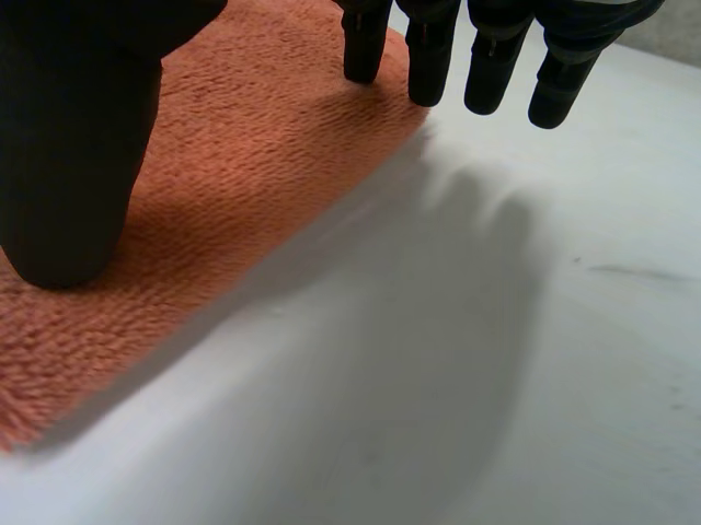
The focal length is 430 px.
estimated depth of pixel (358, 292): 13 cm
estimated depth of pixel (198, 383): 10 cm
estimated depth of pixel (691, 328): 14 cm
estimated depth of pixel (445, 209): 18 cm
estimated depth of pixel (320, 428): 10 cm
estimated depth of pixel (601, 196): 21 cm
